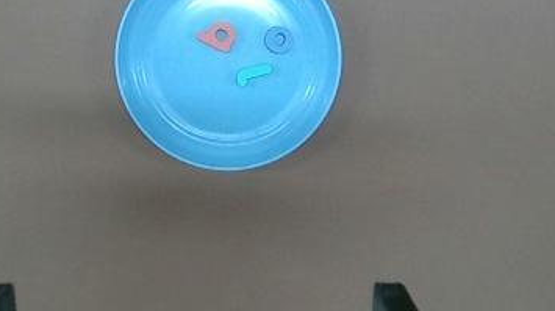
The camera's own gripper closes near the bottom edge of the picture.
How far do the arm's fingertips sit from the blue plate @ column 227, row 46? Round it. Reply in plain English.
Answer:
The blue plate @ column 227, row 46 is 0.39 m away.
